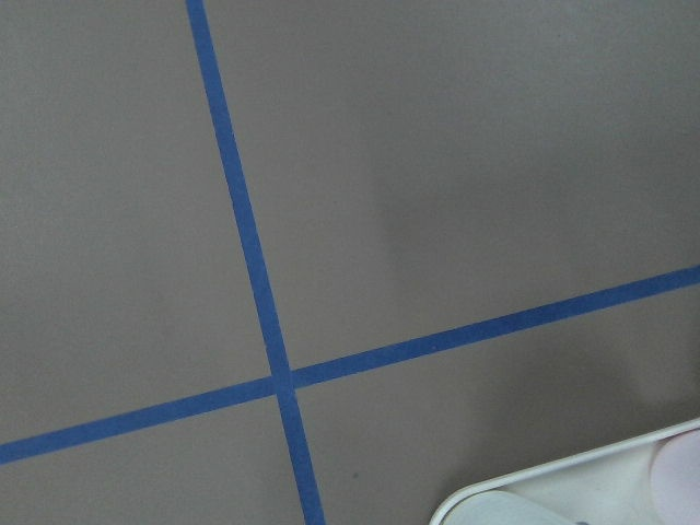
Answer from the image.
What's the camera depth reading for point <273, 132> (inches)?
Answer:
About 11.3 in.
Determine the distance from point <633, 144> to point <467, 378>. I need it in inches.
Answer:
About 6.6 in.
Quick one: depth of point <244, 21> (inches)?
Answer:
About 11.7 in.
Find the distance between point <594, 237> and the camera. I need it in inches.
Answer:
About 11.2 in.
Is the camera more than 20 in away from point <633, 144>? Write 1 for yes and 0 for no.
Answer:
0
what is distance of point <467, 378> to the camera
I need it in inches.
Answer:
About 10.7 in.
